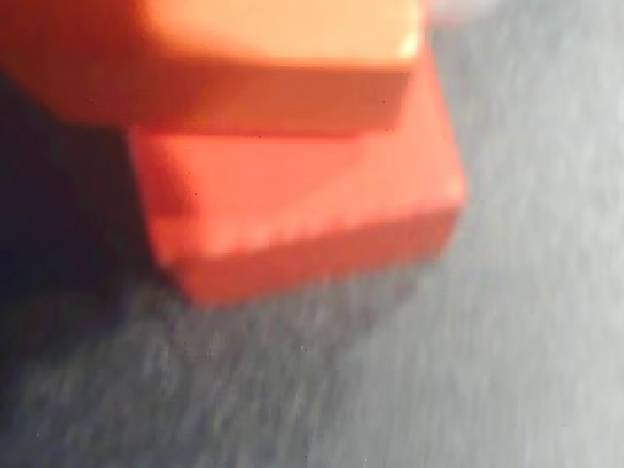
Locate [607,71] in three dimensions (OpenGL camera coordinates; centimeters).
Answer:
(2.0, 1.1, -7.6)

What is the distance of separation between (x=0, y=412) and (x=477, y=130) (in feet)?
0.12

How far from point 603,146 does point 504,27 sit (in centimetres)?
1.1

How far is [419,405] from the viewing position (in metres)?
0.07

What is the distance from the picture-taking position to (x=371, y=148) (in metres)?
0.06

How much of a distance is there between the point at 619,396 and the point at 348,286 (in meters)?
0.02

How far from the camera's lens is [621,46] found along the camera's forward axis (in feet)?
0.25

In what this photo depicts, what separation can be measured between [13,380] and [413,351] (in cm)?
2.6

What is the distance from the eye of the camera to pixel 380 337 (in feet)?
0.24

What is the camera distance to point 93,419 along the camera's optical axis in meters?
0.07

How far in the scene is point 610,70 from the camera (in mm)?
76

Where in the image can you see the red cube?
(304, 192)

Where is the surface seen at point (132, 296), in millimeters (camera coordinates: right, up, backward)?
(-12, -4, -76)

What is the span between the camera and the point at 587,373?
73 mm

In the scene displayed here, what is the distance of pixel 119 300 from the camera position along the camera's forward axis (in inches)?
3.01
